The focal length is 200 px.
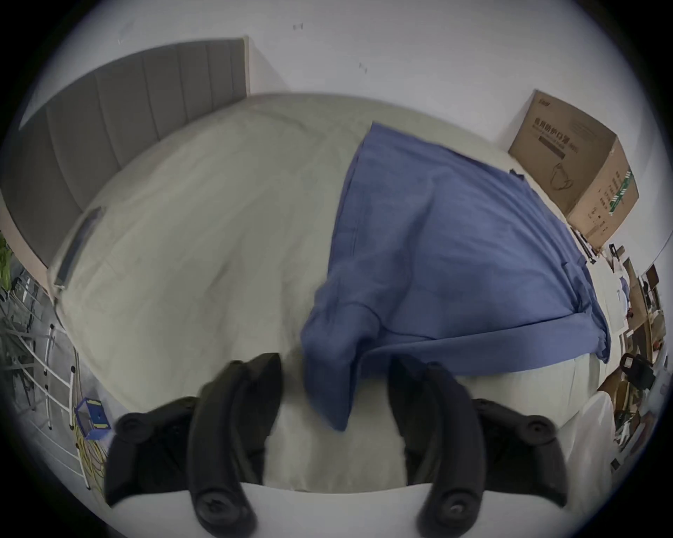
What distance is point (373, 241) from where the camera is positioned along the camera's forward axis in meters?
0.184

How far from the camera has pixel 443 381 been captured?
0.067 meters

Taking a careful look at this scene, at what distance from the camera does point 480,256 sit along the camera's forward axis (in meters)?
0.187

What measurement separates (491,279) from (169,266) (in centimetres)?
33.3

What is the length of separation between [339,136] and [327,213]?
24.6 centimetres

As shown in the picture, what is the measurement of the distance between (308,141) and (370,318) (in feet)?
1.088

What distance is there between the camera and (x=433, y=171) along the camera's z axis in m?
0.282

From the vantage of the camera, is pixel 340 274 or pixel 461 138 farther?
pixel 461 138

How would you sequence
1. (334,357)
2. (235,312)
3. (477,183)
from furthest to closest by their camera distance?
1. (477,183)
2. (235,312)
3. (334,357)

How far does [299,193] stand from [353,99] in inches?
30.91

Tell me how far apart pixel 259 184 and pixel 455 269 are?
0.816 feet

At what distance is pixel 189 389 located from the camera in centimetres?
10.1

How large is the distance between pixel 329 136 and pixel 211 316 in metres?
0.376

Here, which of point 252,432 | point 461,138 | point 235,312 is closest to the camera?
point 252,432

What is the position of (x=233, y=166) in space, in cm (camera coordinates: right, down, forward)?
(-15.9, -15.9, 25.3)

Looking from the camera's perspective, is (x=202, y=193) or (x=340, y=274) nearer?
(x=340, y=274)

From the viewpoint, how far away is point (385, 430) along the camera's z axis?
0.105 meters

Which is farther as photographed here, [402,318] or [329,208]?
[329,208]

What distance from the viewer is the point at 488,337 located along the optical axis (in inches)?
5.58

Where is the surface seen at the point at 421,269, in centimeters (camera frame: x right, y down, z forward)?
(7.8, 0.0, 17.2)

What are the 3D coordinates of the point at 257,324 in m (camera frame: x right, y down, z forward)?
(-0.059, 0.040, 0.136)

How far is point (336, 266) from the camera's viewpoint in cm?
16.8

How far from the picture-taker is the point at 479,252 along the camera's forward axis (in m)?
0.190
